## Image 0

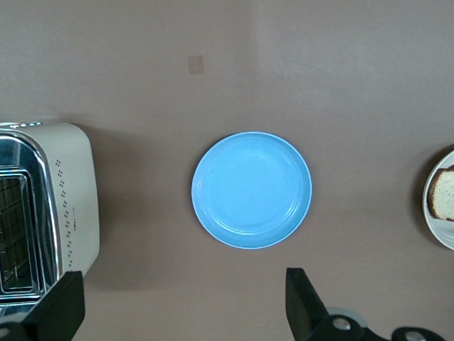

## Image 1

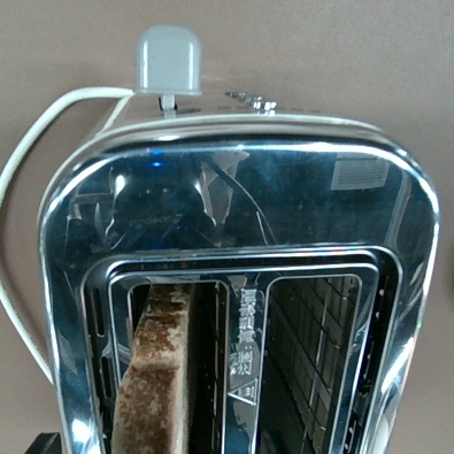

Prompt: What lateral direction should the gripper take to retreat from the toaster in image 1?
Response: left

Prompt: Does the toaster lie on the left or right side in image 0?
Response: left

